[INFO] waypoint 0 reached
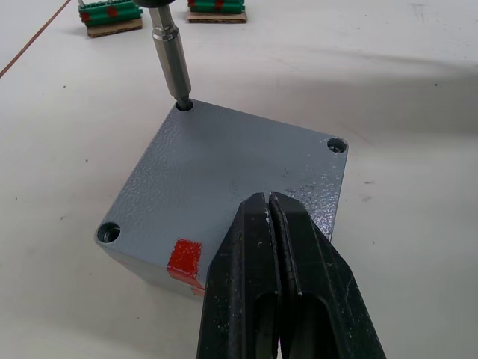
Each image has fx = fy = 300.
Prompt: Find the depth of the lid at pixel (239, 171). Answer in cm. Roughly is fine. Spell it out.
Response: Eleven centimetres.

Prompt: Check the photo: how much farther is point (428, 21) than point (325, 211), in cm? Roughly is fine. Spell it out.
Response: Sixteen centimetres.

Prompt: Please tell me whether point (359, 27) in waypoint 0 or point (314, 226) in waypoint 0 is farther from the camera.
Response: Point (359, 27) in waypoint 0.

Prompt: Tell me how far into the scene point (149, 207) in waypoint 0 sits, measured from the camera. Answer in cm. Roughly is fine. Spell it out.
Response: Ten centimetres.

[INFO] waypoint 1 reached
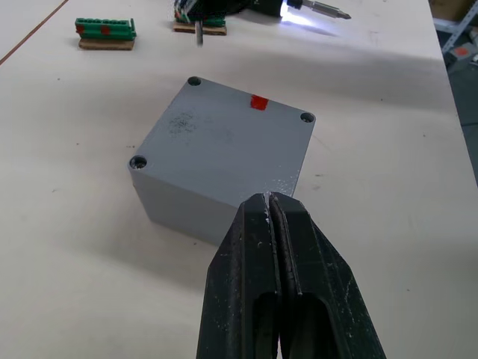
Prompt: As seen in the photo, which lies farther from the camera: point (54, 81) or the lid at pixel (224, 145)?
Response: Point (54, 81).

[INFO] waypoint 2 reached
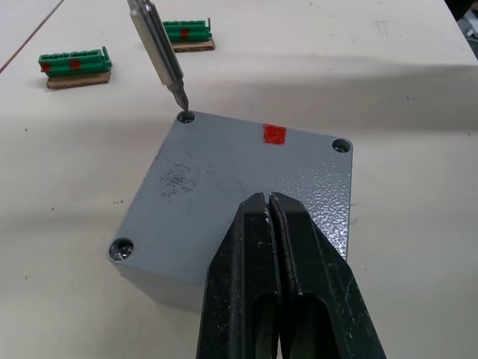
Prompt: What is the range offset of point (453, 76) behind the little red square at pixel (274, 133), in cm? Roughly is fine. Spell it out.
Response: Eleven centimetres.

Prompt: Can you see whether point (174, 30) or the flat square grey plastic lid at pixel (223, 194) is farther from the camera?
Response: Point (174, 30).

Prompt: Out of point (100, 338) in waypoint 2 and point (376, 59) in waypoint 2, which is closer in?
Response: Point (100, 338) in waypoint 2.

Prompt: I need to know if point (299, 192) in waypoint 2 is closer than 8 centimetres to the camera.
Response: No.

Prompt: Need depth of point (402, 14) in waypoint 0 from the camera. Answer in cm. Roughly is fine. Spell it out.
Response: Twenty-six centimetres.

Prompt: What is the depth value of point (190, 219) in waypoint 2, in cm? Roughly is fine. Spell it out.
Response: Ten centimetres.

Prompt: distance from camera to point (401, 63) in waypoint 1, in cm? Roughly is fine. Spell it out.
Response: Twenty-nine centimetres.

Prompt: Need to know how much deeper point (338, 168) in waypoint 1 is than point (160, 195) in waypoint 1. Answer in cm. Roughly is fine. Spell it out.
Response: Seven centimetres.

